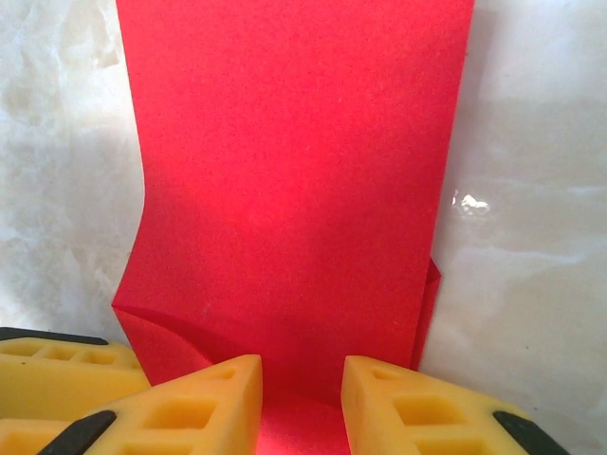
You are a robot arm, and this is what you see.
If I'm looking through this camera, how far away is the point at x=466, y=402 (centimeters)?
6.6 centimetres
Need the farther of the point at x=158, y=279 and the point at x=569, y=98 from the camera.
The point at x=158, y=279
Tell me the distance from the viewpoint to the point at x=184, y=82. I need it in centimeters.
9.9 centimetres
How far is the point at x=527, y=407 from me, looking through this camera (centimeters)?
7.3 centimetres
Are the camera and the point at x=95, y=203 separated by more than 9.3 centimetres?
Yes
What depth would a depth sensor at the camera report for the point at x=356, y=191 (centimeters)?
8.2 centimetres
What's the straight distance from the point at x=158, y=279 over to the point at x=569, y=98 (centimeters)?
10.4 centimetres
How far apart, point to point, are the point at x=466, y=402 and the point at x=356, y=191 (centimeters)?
4.6 centimetres
